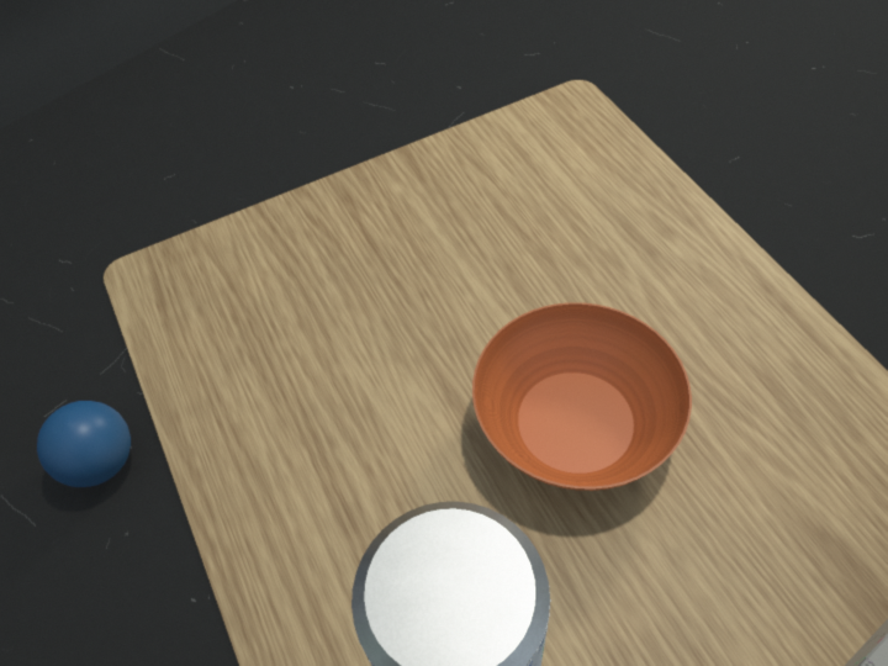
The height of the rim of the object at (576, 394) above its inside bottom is 3 centimeters.
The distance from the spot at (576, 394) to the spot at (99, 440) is 22 centimeters.
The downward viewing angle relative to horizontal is 54 deg.
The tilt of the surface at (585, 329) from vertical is 34 deg.
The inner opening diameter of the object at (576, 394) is 9 centimeters.
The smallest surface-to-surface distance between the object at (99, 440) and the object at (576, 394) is 16 centimeters.
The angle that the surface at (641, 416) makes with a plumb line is 43 deg.
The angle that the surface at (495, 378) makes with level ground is 55 deg.
